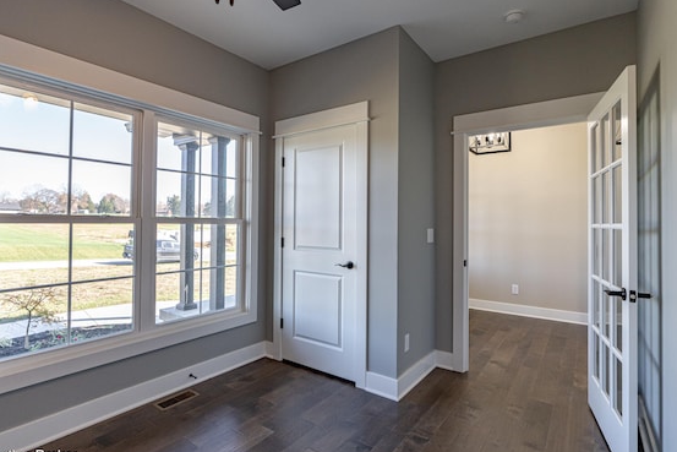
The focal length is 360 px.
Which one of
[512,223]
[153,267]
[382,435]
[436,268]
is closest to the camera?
[382,435]

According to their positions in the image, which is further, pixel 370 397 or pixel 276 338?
pixel 276 338

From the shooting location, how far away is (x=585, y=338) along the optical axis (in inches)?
151

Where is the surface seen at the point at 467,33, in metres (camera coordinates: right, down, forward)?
(0.98, -1.48, 2.71)

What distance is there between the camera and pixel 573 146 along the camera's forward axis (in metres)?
4.47

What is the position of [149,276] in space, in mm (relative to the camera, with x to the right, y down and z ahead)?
(-1337, 352, 2499)

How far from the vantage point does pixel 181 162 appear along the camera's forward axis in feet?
8.91

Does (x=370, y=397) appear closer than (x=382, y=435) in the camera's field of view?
No

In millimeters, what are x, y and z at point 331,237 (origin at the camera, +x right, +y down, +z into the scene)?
(-65, 87, 2948)

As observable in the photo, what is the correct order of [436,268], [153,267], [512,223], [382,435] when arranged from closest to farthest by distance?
[382,435], [153,267], [436,268], [512,223]

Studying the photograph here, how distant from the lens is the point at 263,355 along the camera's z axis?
131 inches

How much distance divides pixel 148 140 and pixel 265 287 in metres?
1.62

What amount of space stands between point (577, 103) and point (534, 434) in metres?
2.23

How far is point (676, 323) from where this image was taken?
1528mm

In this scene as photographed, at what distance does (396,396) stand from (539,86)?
255 cm

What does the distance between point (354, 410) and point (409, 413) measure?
1.19 feet

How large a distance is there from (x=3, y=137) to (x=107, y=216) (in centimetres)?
66

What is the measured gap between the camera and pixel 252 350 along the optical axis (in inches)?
128

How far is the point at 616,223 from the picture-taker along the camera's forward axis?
1938 mm

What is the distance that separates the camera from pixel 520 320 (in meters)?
4.57

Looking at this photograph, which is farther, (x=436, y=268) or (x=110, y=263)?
(x=436, y=268)

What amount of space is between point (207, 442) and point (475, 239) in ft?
14.1

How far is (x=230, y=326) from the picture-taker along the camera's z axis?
3.03 meters
